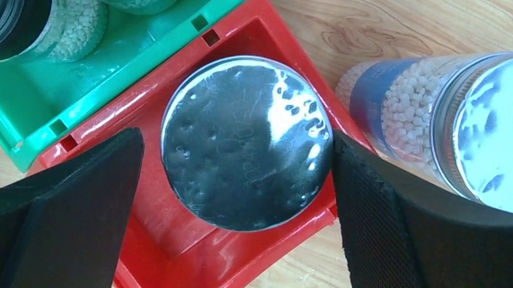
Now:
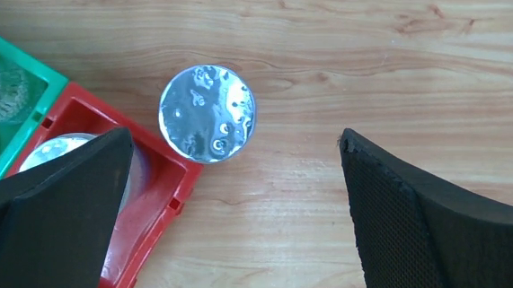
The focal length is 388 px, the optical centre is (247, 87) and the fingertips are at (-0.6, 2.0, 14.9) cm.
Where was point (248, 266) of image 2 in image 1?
out of view
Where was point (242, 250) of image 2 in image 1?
[341, 266]
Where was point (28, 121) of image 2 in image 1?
[184, 24]
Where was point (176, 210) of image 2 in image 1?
[336, 217]
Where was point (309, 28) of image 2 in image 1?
out of view
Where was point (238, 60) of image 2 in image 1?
[431, 41]
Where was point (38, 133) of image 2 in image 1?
[192, 45]
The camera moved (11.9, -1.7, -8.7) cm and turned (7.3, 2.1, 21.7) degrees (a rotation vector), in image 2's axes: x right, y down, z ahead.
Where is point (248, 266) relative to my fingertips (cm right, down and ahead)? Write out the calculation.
Match in image 1: out of view, so can't triangulate
Estimated depth ≈ 35.8 cm
Right of the camera ≈ 0.1 cm
Down from the camera ≈ 16.8 cm
Offset = (right, down, depth) − fingertips = (0.1, 16.8, 35.8) − (-0.6, 2.0, 14.9) = (0.7, 14.8, 20.9) cm
Between the fingers? no
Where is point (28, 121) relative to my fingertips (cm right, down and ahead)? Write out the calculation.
Match in image 1: (184, 24)
Lens distortion: small
With the camera's turn undone = (184, 24) rotated by (-7.3, -2.1, -21.7) degrees = (161, 103)
Shift in x = 161 − 28 = 133 px
Pixels from centre = 161 − 247 = -86 px
Depth = (focal length × move right − pixels from centre × move ahead) / shift = (388 × 11.9 − (-86) × (-8.7)) / 133 = (4617.2 − 748.2) / 133 = 3869 / 133 = 29.1 cm
Right of the camera ≈ -16.6 cm
Down from the camera ≈ 2.6 cm
Offset = (right, down, depth) − fingertips = (-16.6, 2.6, 29.1) − (-0.6, 2.0, 14.9) = (-16.0, 0.6, 14.2) cm
Between the fingers? no
